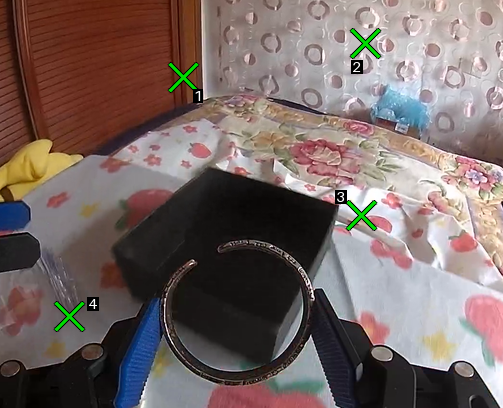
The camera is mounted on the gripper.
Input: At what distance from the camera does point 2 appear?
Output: 5.3 feet
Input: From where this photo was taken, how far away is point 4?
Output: 0.6 feet
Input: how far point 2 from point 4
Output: 6.6 feet
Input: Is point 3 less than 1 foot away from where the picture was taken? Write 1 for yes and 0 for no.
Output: 0
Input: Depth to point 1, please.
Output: 4.2 feet
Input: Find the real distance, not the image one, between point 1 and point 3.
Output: 3.4 feet
